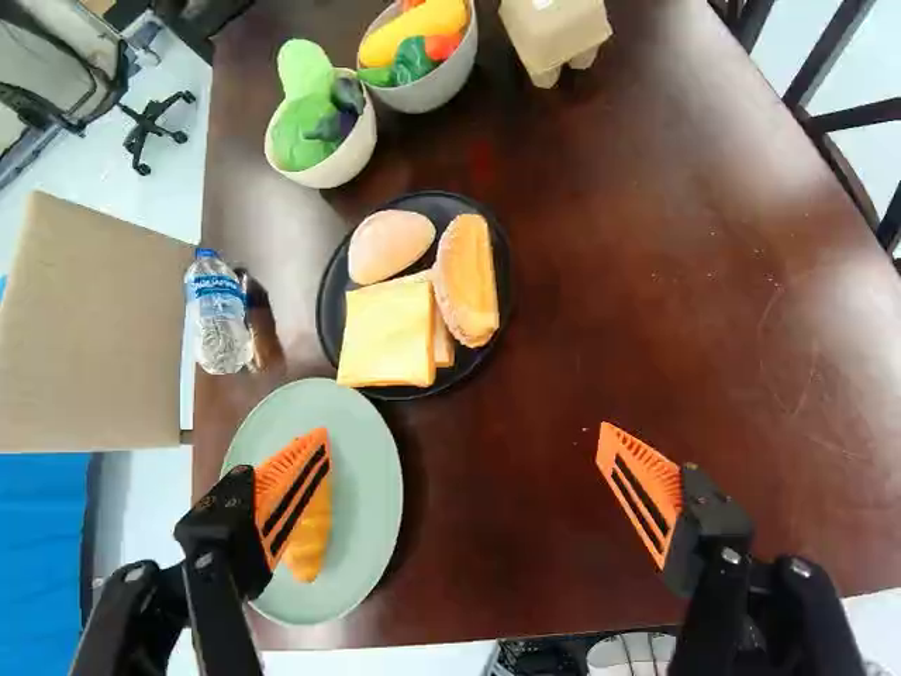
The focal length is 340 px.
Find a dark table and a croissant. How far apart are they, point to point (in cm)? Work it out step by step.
Dark table: at (591, 282), depth ≈ 33.7 cm
Croissant: at (311, 541), depth ≈ 34.2 cm
Gap across the image ≈ 38.8 cm
Depth gap = 34.2 − 33.7 = 0.5 cm
Distance = √(gap across the image² + depth gap²) = √(38.8² + 0.5²) = 38.8 cm
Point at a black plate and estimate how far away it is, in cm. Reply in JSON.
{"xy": [332, 306], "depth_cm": 42.8}
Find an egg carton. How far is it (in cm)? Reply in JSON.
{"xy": [555, 31], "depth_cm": 35.3}
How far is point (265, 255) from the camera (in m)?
0.513
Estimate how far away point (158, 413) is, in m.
0.691
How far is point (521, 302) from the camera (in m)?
0.358
